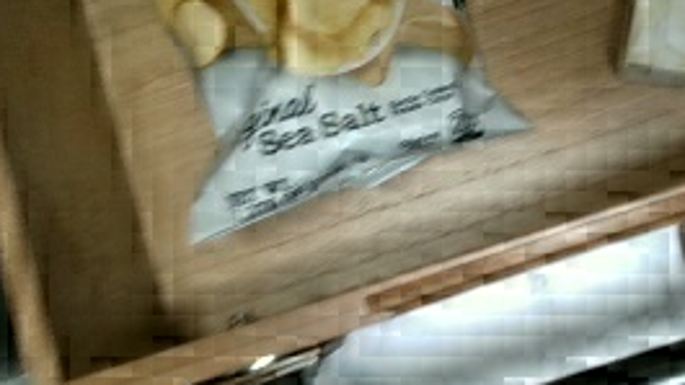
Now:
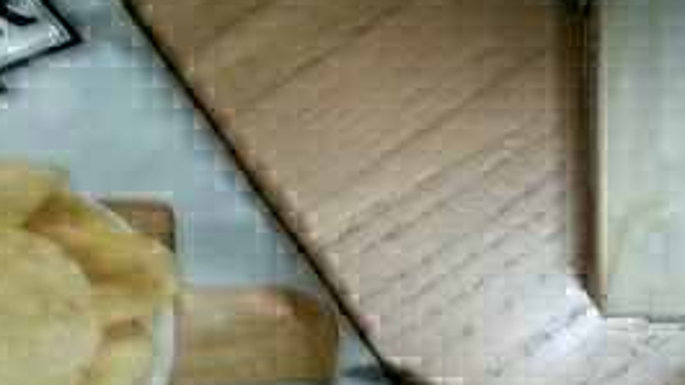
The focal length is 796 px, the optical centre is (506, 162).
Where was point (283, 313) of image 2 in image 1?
[453, 25]
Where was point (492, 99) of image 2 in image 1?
out of view
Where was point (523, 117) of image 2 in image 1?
out of view
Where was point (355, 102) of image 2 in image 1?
out of view
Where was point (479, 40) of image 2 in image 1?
out of view
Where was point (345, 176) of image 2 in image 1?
out of view
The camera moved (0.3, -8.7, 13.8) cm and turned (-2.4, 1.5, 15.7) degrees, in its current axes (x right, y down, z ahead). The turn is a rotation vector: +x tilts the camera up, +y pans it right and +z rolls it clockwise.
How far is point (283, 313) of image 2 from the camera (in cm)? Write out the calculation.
Match in image 1: (453, 25)
Lens distortion: small
Corrected for the turn = (453, 25) rotated by (2.4, -1.5, -15.7) degrees = (392, 13)
Shift in y = 13 - 313 = -300 px
Pixels from centre = 13 - 162 = -149 px
Depth = (focal length * move down - pixels from centre * move ahead) / shift = (796 * (-8.7) - (-149) * 13.8) / (-300) = (-6925.2 - (-2056.2)) / (-300) = -4869 / (-300) = 16.2 cm
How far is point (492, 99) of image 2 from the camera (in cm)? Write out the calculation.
Match in image 1: out of view, so can't triangulate
Depth: about 18.9 cm
